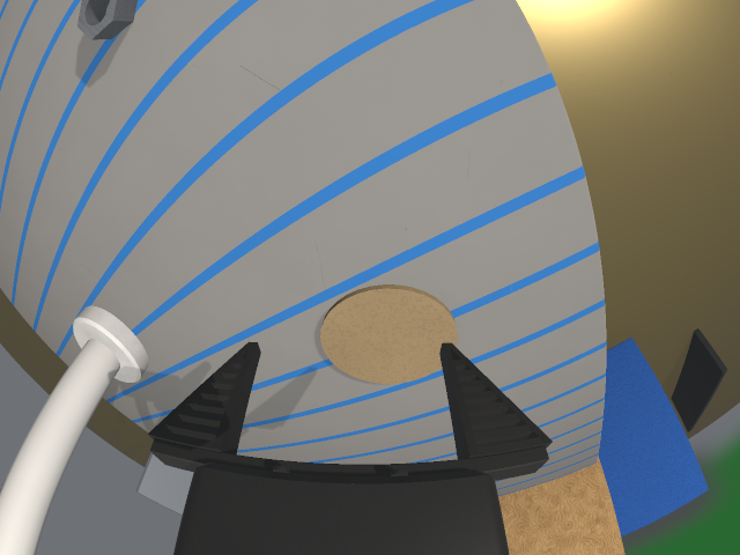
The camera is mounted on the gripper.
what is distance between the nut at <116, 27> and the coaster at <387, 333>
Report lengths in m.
approx. 0.246 m

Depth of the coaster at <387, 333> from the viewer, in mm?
approx. 202 mm

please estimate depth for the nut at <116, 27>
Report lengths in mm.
approx. 89 mm

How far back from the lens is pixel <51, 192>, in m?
approx. 0.151 m

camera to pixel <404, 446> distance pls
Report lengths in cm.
approx. 30.7 cm

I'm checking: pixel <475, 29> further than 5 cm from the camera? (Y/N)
Y

